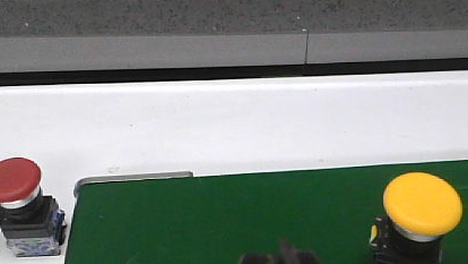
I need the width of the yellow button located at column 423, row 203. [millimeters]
The yellow button located at column 423, row 203 is roughly 40 millimeters across.
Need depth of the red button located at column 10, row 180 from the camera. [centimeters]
In camera coordinates, the red button located at column 10, row 180 has a depth of 36.8 centimeters.
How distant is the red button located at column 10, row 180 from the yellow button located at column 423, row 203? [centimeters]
The yellow button located at column 423, row 203 and the red button located at column 10, row 180 are 26.4 centimeters apart.
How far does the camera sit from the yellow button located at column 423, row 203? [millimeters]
The range from the camera to the yellow button located at column 423, row 203 is 290 millimeters.
